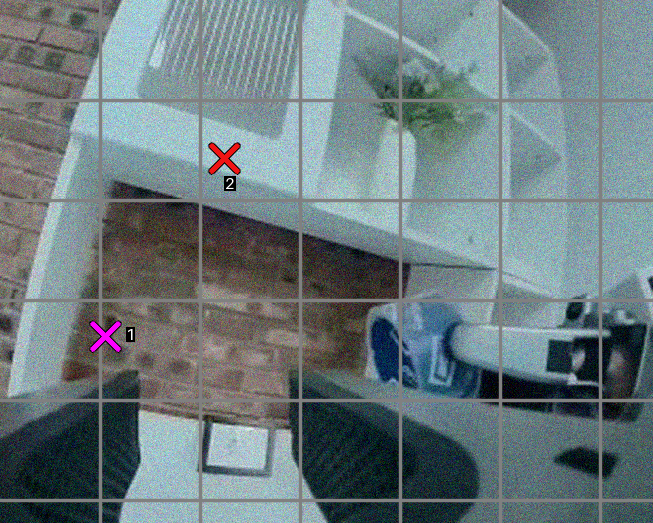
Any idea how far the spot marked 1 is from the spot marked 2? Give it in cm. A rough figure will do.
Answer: 49
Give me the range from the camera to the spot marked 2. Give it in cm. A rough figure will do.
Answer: 34
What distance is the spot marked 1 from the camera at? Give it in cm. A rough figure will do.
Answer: 56
